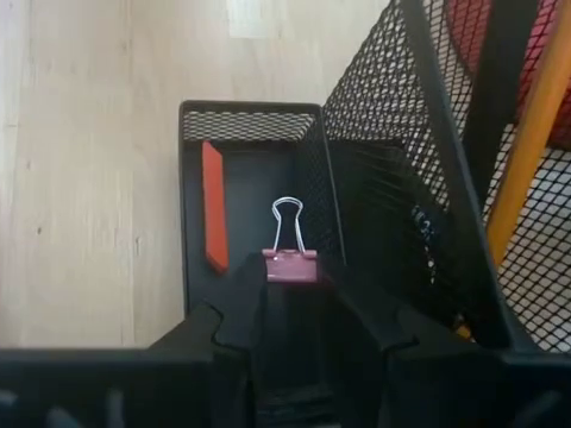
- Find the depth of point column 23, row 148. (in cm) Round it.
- Maybe 14 cm.
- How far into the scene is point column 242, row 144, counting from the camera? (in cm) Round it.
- Point column 242, row 144 sits about 16 cm away.
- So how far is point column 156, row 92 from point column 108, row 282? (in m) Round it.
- Straight line: 0.08 m.
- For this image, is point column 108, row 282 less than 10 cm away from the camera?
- No
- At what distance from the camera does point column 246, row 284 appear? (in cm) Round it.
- Roughly 8 cm from the viewpoint.
